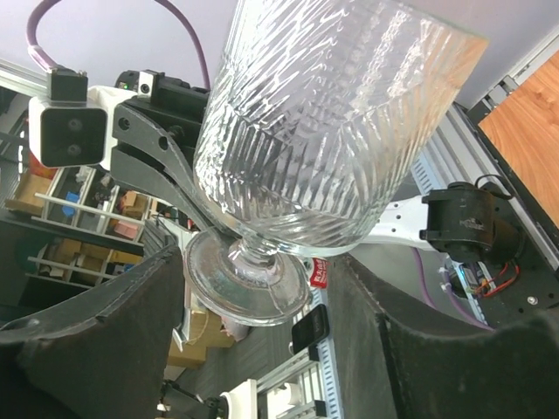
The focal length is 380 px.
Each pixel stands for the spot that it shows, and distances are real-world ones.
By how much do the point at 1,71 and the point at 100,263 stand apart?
4060mm

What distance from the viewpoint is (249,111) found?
0.330ft

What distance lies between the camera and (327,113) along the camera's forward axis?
9.6cm

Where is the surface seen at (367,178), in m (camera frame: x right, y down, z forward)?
(0.024, -0.009, 0.104)

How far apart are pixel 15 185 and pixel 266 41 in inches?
190.12

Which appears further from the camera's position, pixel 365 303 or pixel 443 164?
pixel 443 164

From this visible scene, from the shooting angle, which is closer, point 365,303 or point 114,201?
point 365,303

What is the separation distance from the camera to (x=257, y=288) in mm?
146

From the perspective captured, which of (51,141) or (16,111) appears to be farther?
(16,111)

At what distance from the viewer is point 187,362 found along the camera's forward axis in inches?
141.37

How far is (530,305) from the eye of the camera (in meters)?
0.48

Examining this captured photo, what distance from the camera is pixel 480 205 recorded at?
1.464ft

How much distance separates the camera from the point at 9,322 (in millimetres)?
3479

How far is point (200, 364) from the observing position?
3660 millimetres

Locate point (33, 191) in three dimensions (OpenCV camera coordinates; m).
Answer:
(-2.680, -0.194, 3.956)

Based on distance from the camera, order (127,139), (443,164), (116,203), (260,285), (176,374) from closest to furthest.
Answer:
(260,285) → (127,139) → (443,164) → (176,374) → (116,203)

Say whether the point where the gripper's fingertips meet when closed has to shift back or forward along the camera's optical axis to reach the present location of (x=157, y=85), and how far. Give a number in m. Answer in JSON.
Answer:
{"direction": "forward", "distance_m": 0.080}

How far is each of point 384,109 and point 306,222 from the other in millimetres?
37

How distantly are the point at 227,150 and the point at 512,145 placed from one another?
0.60m

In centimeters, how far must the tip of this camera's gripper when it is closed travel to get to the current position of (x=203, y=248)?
2.2

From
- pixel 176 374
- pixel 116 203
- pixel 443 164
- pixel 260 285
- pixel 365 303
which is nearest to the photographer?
pixel 365 303

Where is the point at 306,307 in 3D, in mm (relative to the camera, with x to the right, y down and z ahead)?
(64, 239, 916)

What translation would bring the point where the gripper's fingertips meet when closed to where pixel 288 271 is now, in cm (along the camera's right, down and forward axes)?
(1.5, 0.8, 0.6)

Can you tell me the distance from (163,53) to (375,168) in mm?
623

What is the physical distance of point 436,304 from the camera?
0.60 m

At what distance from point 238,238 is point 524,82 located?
2.003 ft

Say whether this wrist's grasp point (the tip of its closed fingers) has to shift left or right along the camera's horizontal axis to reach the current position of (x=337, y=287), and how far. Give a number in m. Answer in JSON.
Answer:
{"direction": "right", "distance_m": 0.029}
